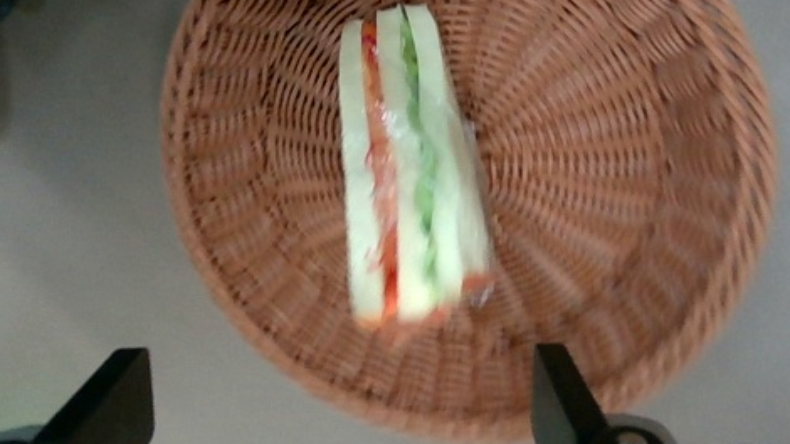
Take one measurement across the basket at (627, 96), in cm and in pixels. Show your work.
Physical span ≈ 28.8 cm
Edge pixels: (184, 239), (749, 47)
Span in pixels = √((749 - 184)² + (239 - 47)²) = 597 px
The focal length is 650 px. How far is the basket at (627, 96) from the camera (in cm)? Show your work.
Depth = focal length × physical span / span in pixels = 650 × 28.8 / 597 = 31.4 cm
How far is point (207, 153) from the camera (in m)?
0.35
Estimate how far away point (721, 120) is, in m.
0.28
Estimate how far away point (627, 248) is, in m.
0.34
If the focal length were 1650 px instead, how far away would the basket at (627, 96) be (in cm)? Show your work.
Depth = focal length × physical span / span in pixels = 1650 × 28.8 / 597 = 79.6 cm
